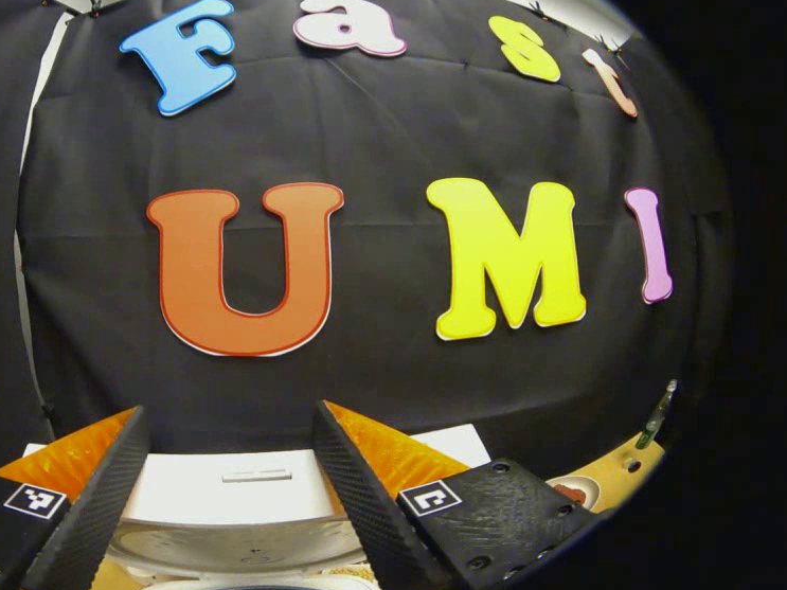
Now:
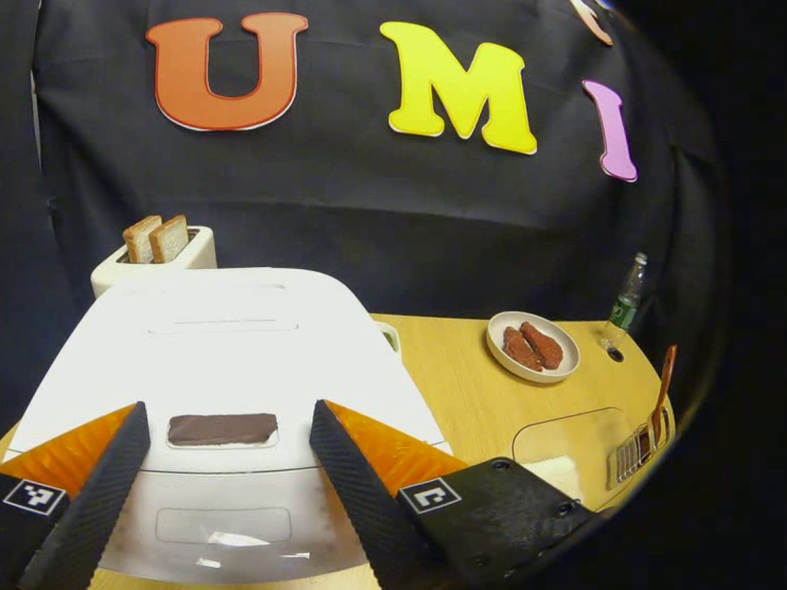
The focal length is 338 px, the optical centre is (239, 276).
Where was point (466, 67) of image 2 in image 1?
[519, 229]
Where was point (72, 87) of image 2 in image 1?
[64, 273]
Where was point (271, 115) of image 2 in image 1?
[300, 339]
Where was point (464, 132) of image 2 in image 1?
[516, 321]
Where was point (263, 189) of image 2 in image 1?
[291, 419]
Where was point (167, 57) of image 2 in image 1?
[174, 249]
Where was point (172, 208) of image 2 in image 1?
[186, 435]
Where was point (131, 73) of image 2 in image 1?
[132, 265]
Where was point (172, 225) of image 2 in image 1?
hidden
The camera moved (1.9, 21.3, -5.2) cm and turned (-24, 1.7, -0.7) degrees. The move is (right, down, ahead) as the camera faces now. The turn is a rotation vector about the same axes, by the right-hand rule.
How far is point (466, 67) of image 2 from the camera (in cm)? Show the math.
In image 1: (519, 229)
Lens distortion: too large to triangulate
Depth ≈ 40.9 cm
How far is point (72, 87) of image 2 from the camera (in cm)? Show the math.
In image 1: (64, 273)
Lens distortion: too large to triangulate
Depth ≈ 51.8 cm
